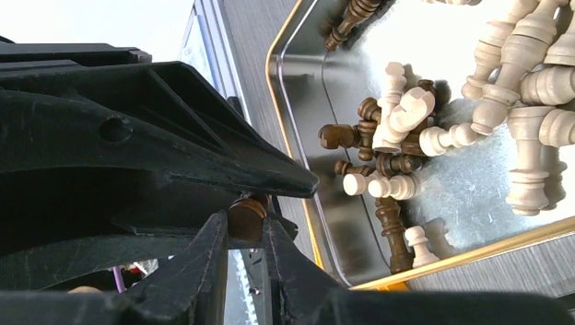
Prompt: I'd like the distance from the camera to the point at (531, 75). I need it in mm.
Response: Around 179 mm.

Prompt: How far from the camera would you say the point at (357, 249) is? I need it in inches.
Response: I'd estimate 10.8 in.

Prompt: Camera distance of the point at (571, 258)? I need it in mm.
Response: Maybe 186 mm.

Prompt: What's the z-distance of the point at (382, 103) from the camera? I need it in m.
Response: It's about 0.252 m away.

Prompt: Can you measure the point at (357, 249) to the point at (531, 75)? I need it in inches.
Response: Estimated: 5.7 in.

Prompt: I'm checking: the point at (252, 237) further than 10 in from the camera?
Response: no

